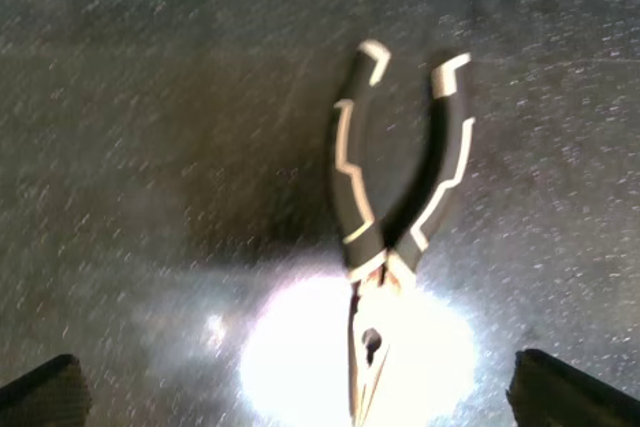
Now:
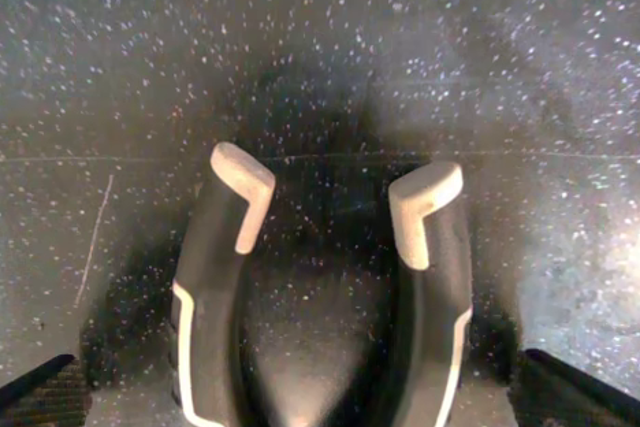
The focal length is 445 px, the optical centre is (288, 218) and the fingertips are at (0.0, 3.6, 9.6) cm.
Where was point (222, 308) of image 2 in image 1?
[362, 111]
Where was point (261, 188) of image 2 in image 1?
[382, 56]
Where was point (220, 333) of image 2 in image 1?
[360, 124]
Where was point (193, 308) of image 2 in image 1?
[351, 108]
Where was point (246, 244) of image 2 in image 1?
[374, 81]
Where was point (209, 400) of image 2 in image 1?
[353, 155]
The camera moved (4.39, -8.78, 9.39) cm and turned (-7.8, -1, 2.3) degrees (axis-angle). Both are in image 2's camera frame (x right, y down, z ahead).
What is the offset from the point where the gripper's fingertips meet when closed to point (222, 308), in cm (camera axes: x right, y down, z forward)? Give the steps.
In image 1: (362, 111)
Lens distortion: small
With the camera's turn undone = (362, 111) rotated by (7.8, 1, -2.3) degrees = (368, 41)
Disparity in y = 41 − 308 = -267 px
Pixels from centre = 41 − 218 = -177 px
Depth = (focal length × move down − pixels from centre × move ahead) / disparity = (445 × (-8.78) − (-177) × 9.39) / (-267) = (-3907.1 − (-1662.03)) / (-267) = -2245.07 / (-267) = 8.4 cm
Right of the camera = (x − centre x) × depth / focal length = (222 − 288) × 8.4 / 445 = -1.2 cm
Down from the camera = (y − centre y) × depth / focal length = (308 − 218) × 8.4 / 445 = 1.7 cm
Offset = (right, down, depth) − fingertips = (-1.2, 1.7, 8.4) − (0.0, 3.6, 9.6) = (-1.2, -1.9, -1.2) cm
Between the fingers? no
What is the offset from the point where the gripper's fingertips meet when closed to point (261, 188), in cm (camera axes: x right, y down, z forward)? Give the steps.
In image 1: (382, 56)
Lens distortion: small
With the camera's turn undone = (382, 56) rotated by (7.8, 1, -2.3) degrees = (388, -22)
Disparity in y = -22 − 188 = -210 px
Pixels from centre = -22 − 218 = -240 px
Depth = (focal length × move down − pixels from centre × move ahead) / disparity = (445 × (-8.78) − (-240) × 9.39) / (-210) = (-3907.1 − (-2253.6)) / (-210) = -1653.5 / (-210) = 7.9 cm
Right of the camera = (x − centre x) × depth / focal length = (261 − 288) × 7.9 / 445 = -0.5 cm
Down from the camera = (y − centre y) × depth / focal length = (188 − 218) × 7.9 / 445 = -0.5 cm
Offset = (right, down, depth) − fingertips = (-0.5, -0.5, 7.9) − (0.0, 3.6, 9.6) = (-0.5, -4.1, -1.7) cm
Between the fingers? no
